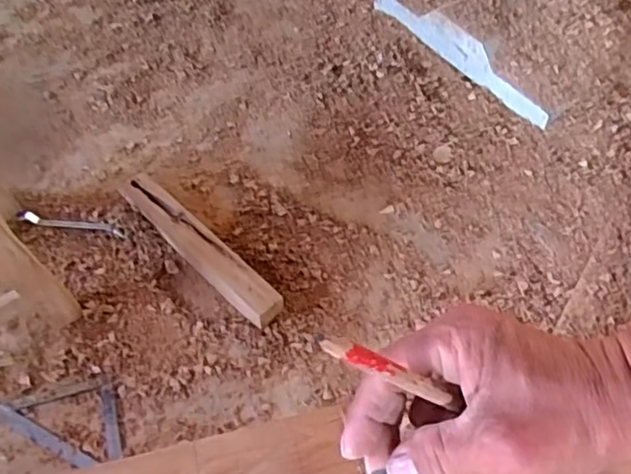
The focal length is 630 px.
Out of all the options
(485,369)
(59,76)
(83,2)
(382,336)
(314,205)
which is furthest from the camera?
(83,2)

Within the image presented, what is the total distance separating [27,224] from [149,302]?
1.013ft

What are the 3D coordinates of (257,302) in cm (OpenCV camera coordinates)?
(-10.8, 12.0, 115.9)

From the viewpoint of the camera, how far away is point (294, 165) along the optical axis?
1.412m

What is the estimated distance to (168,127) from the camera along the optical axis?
1455mm

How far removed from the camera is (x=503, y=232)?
1334 mm

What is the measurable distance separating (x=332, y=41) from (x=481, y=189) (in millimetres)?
577

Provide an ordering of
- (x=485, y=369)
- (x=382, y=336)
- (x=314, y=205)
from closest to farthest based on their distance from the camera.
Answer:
(x=485, y=369) < (x=382, y=336) < (x=314, y=205)

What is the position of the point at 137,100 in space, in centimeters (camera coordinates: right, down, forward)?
(-42.3, -32.3, 149.0)

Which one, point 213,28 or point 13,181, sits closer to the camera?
point 13,181

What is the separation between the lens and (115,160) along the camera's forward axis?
1.385 metres

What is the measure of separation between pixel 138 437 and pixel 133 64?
36.51 inches

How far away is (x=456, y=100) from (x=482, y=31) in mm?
166

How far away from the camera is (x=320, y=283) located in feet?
4.077

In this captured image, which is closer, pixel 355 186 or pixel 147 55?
pixel 355 186

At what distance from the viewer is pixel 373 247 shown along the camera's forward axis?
1.307m

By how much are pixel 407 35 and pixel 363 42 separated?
0.372 feet

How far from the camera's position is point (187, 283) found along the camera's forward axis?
1225 millimetres

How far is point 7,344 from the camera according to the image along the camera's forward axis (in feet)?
3.722

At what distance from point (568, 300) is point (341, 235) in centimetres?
46.4

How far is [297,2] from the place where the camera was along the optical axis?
1.728m

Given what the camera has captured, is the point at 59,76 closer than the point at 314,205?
No

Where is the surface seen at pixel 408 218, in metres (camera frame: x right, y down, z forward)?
(0.200, -0.041, 1.355)
